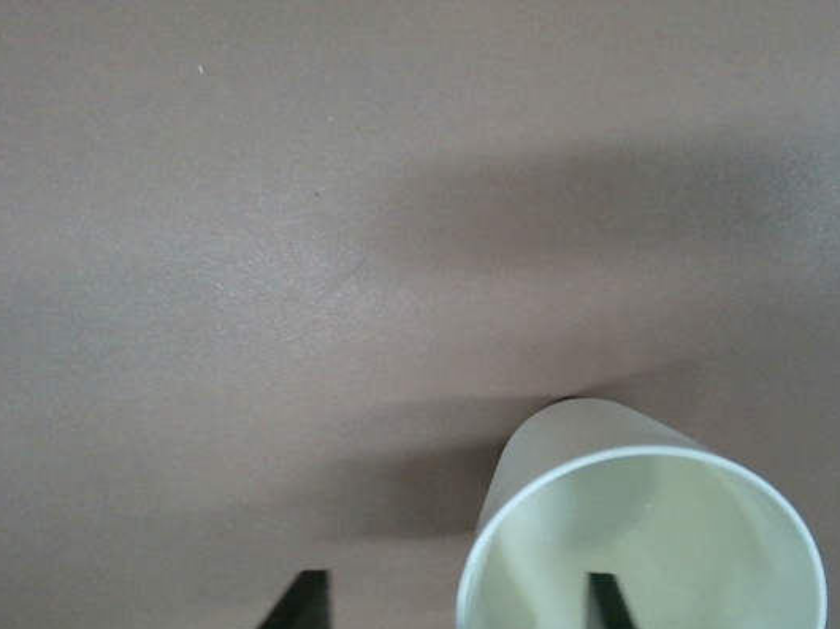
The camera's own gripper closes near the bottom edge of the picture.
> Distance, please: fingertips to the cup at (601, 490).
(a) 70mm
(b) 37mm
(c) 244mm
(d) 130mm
a
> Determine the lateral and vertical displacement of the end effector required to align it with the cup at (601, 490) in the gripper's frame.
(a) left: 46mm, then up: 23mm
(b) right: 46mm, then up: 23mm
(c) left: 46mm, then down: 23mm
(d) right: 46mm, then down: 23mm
b
